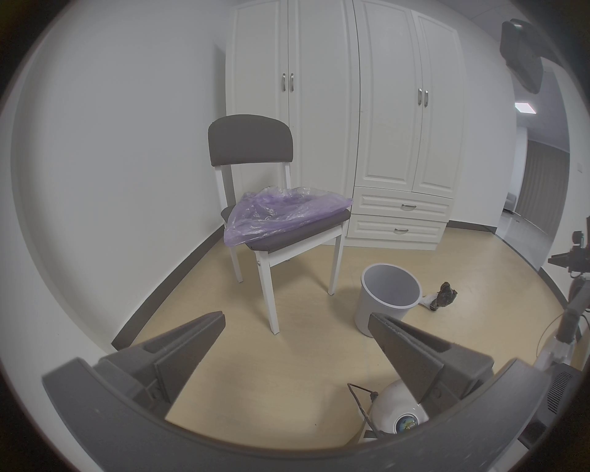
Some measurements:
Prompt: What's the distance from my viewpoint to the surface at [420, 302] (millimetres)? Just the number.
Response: 638

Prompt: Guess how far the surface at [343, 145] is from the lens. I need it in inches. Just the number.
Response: 32.1

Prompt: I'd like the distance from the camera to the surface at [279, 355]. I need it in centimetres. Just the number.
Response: 49.9

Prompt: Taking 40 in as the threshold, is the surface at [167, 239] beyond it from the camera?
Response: no

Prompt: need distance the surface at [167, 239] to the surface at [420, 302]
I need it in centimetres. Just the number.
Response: 137.2

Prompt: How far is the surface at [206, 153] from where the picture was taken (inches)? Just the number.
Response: 38.4

